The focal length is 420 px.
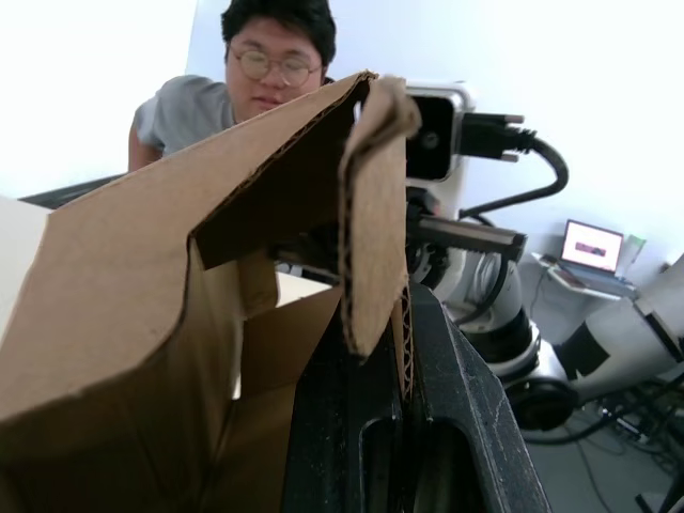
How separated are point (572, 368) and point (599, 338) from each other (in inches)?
1.38

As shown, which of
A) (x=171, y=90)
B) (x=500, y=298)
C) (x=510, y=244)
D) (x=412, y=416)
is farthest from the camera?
(x=171, y=90)

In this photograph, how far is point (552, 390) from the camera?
0.35 meters

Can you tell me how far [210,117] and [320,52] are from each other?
0.27 meters

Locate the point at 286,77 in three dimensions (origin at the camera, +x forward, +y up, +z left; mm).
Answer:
(817, 344, 108)

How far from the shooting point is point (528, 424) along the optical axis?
37.0 cm

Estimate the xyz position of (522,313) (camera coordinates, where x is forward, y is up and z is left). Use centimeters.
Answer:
(32.6, -4.6, -14.0)

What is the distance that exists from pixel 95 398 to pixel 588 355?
39.5 cm

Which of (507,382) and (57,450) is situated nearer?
(57,450)

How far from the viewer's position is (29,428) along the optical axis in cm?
6.3

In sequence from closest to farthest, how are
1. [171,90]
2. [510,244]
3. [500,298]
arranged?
[510,244], [500,298], [171,90]

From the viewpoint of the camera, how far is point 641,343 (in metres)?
0.33

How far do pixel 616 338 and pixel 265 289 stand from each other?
0.32 m

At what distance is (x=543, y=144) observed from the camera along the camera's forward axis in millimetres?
187

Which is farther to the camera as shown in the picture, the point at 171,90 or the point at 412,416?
the point at 171,90

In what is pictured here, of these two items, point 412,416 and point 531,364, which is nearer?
point 412,416

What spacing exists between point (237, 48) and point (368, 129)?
85.5cm

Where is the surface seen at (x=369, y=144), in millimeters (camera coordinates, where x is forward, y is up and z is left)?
(66, 17, -4)

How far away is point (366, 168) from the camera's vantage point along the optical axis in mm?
67

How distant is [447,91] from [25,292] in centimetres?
17.7

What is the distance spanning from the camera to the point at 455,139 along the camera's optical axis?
0.630ft

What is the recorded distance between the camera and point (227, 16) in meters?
0.80

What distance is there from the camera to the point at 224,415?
0.370 feet
